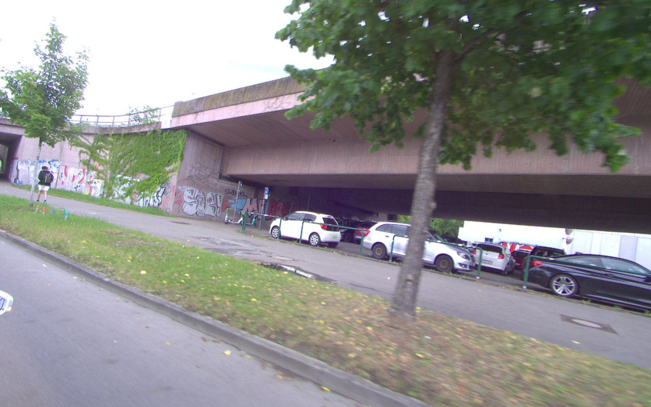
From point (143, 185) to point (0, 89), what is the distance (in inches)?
504

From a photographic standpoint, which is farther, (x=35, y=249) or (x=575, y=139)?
(x=35, y=249)

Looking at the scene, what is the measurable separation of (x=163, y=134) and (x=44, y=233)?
17164 mm

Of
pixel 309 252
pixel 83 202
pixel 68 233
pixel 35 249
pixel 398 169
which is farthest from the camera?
pixel 83 202

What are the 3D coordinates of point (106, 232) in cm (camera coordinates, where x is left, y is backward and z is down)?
(619, -941, 52)

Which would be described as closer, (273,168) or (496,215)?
(273,168)

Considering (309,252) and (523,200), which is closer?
(309,252)

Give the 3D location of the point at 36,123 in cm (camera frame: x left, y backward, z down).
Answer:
(1014, -1166, -297)

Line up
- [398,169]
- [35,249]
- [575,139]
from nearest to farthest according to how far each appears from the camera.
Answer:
1. [575,139]
2. [35,249]
3. [398,169]

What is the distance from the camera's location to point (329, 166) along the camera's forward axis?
19153 millimetres

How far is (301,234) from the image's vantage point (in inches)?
578

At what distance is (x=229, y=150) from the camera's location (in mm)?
24534

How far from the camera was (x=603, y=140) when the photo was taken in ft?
11.2

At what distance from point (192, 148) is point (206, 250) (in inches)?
618

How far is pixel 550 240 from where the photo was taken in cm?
4258

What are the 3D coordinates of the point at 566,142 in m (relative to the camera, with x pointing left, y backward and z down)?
(-2.87, -4.01, -0.80)

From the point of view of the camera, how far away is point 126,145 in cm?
2595

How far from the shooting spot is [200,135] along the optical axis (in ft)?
75.2

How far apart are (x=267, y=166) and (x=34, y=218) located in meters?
13.9

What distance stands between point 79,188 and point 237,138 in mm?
16611

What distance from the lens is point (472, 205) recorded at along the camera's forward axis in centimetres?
2510

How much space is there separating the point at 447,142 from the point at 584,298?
8764mm

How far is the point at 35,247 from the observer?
664cm
